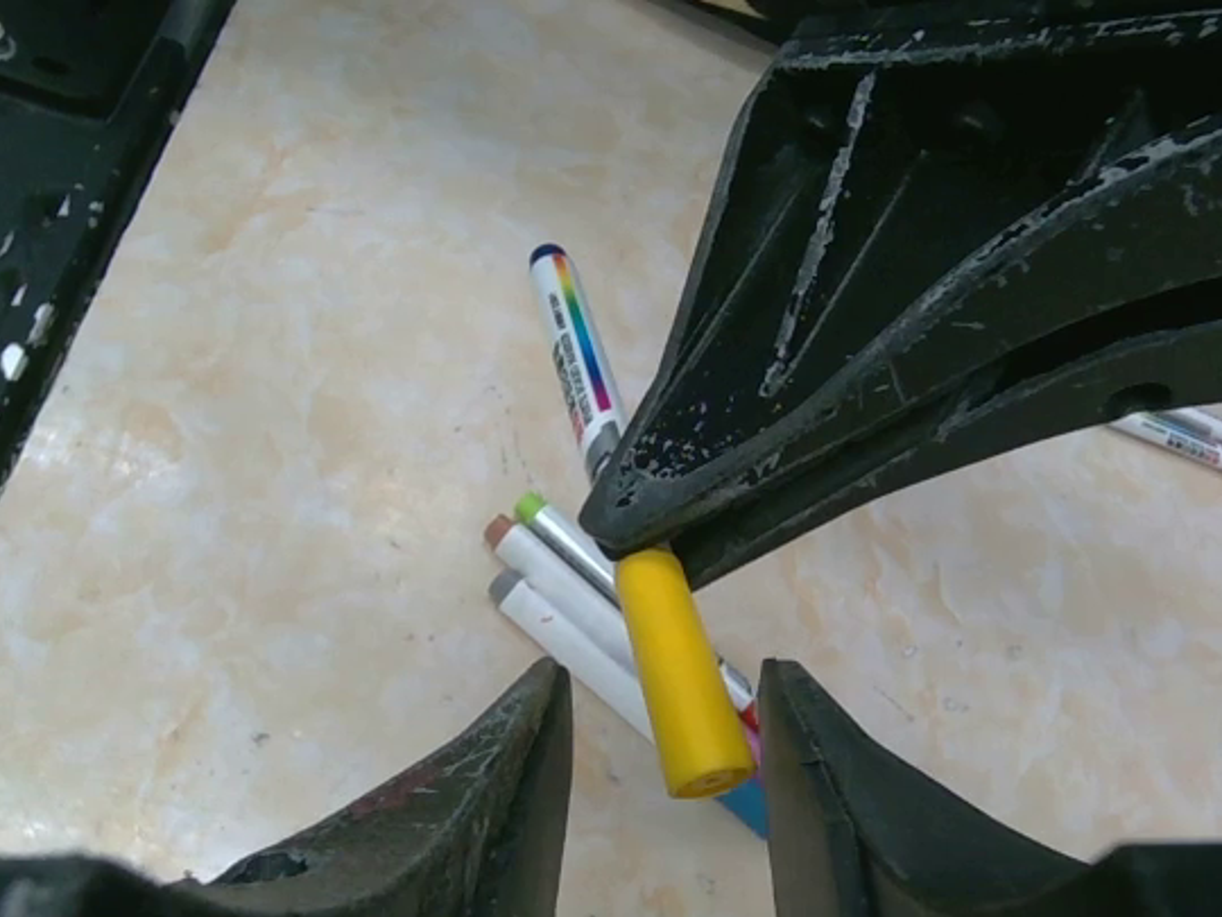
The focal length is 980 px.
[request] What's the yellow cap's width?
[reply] approximately 1.1 centimetres
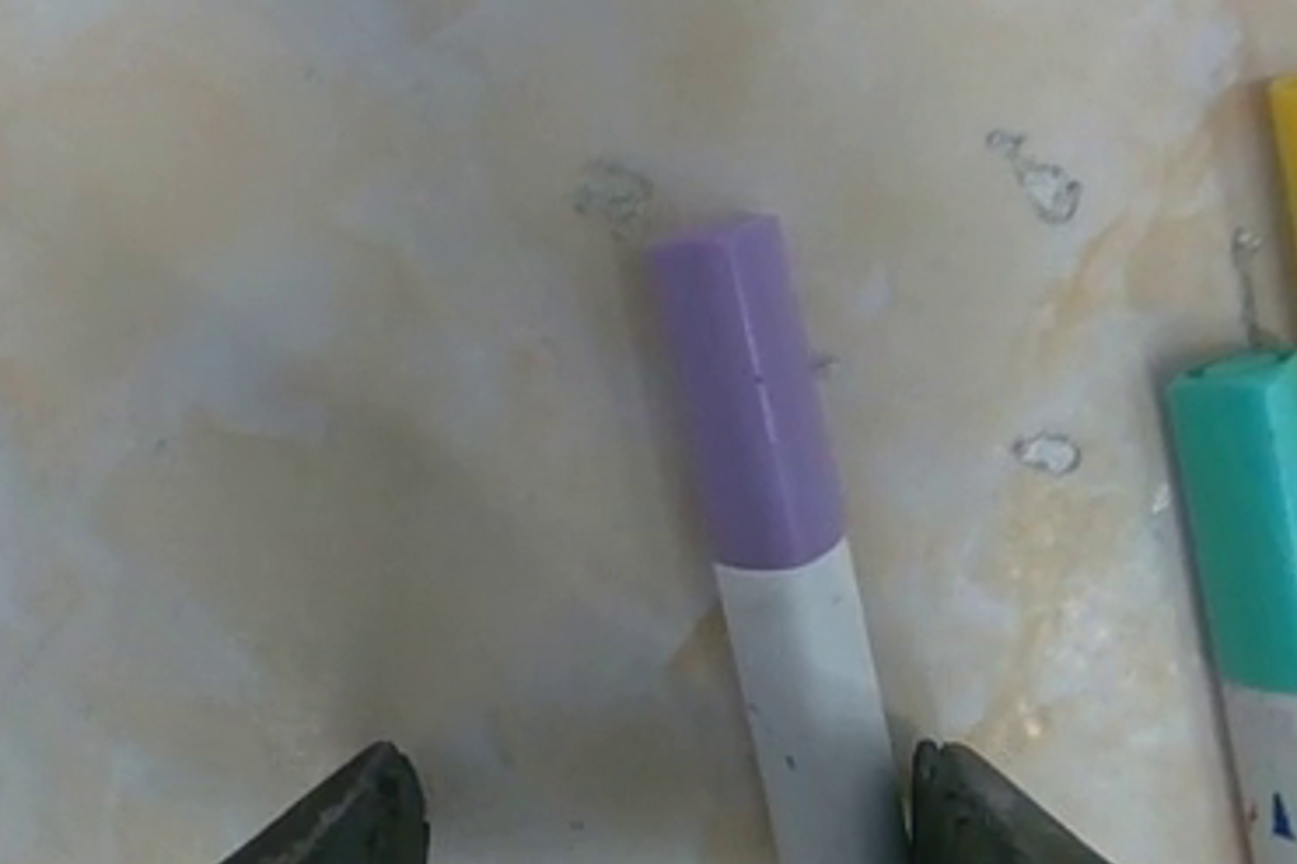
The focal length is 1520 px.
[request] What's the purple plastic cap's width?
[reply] approximately 1.3 centimetres
